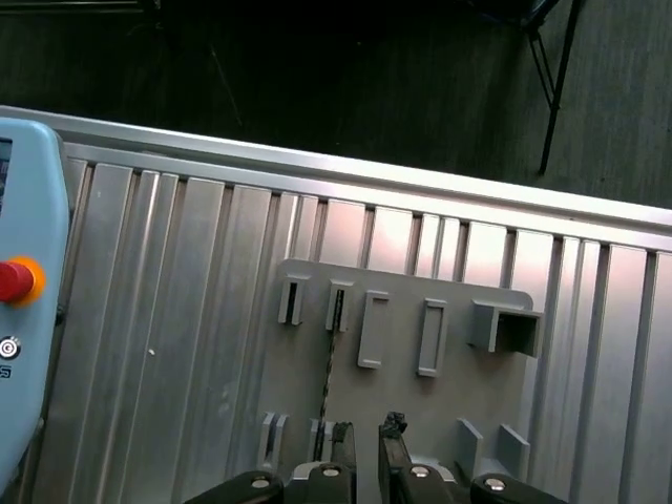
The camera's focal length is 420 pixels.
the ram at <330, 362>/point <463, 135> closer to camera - The ram at <330, 362>.
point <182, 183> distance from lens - 350 millimetres.
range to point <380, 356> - 324 millimetres.
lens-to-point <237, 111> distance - 1172 millimetres.
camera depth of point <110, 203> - 344 millimetres.
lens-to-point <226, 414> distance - 336 millimetres.
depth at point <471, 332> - 333 millimetres.
